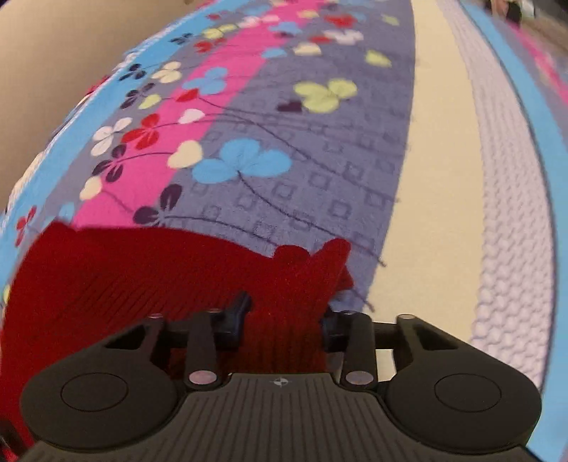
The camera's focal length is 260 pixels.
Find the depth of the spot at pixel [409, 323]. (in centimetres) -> 8.3 cm
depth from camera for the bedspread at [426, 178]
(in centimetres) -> 22.5 cm
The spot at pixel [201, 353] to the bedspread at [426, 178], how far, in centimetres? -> 24.3 cm
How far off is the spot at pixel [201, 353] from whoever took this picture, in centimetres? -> 6.8 cm
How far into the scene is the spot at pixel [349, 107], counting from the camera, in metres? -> 0.272 m
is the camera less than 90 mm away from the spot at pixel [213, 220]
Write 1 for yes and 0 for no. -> 0
